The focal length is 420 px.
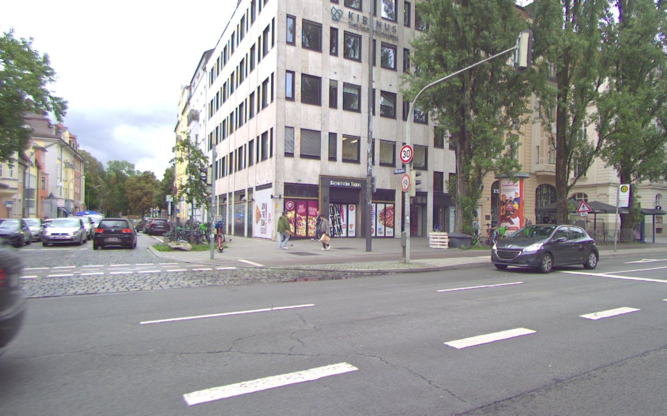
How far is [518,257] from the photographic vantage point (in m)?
12.8

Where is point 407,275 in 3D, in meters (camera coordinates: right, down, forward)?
(2.00, 1.76, 11.36)

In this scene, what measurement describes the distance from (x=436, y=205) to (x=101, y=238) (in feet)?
79.1

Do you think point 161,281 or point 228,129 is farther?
point 228,129

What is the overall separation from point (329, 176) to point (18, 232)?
933 inches

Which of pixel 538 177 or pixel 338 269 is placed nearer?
pixel 338 269

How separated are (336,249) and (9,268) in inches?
609

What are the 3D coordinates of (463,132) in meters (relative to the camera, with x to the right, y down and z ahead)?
(6.96, -3.90, 22.41)

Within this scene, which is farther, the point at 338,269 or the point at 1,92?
the point at 1,92

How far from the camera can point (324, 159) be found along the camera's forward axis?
2667 cm

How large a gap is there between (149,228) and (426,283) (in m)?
34.8

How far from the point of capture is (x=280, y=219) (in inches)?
766

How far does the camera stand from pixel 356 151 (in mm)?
28312

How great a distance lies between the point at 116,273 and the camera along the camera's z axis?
33.7 feet

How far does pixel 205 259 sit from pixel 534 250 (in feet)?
33.8

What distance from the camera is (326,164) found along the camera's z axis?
26813mm

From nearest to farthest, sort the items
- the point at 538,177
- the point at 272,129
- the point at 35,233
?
1. the point at 35,233
2. the point at 272,129
3. the point at 538,177

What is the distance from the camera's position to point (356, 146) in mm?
28372

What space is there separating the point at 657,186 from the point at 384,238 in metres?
41.8

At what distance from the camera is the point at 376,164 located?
29.0 metres

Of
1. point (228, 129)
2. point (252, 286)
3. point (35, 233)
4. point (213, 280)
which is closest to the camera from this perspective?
point (35, 233)

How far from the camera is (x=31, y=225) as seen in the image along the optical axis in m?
3.26

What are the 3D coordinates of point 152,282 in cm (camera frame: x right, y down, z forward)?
(-408, 161, 924)
